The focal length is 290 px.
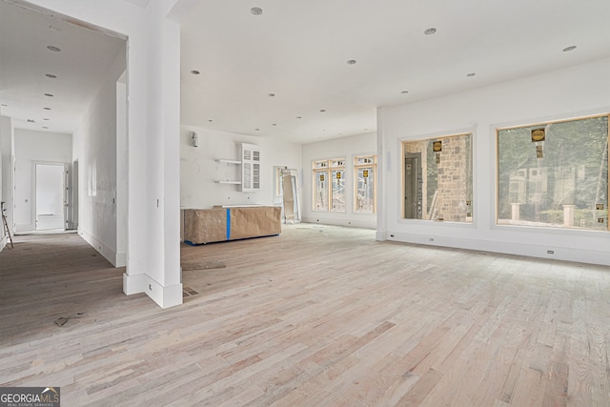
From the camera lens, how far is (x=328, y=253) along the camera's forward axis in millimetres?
5332

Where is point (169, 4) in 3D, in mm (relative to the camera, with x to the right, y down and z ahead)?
(-1266, -1856, 2688)

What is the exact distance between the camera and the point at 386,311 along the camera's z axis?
2654 millimetres

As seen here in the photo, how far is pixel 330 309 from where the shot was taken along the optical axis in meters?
2.69

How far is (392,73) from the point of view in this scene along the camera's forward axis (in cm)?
487

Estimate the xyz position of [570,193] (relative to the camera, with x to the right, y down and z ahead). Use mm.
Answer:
(4429, -175, 4812)

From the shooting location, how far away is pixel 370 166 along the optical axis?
31.7 ft

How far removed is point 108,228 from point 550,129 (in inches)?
303

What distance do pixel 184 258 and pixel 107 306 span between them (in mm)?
2105

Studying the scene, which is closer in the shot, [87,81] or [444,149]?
[87,81]

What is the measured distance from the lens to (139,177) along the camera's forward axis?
3.21m

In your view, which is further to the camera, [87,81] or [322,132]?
[322,132]

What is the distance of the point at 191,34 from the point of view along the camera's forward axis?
371 cm

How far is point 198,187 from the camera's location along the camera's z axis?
8.84m

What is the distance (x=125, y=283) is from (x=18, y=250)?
14.7ft

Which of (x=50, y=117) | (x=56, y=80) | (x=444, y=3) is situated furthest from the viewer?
(x=50, y=117)

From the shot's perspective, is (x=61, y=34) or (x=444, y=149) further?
(x=444, y=149)

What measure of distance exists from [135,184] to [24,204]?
814cm

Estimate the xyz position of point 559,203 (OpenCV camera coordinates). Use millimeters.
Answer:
(4327, 0, 4895)

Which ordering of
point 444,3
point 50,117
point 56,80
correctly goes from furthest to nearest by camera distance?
point 50,117, point 56,80, point 444,3

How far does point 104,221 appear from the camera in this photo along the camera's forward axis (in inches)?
199

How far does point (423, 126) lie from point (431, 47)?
250cm

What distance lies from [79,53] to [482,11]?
530 cm
